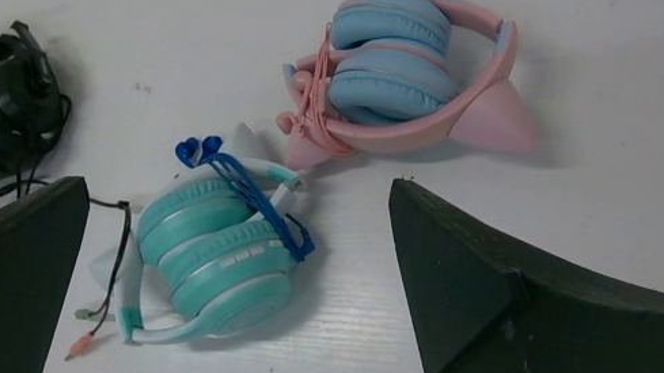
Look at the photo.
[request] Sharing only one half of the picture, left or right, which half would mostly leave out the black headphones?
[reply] right
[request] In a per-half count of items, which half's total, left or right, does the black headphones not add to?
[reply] right
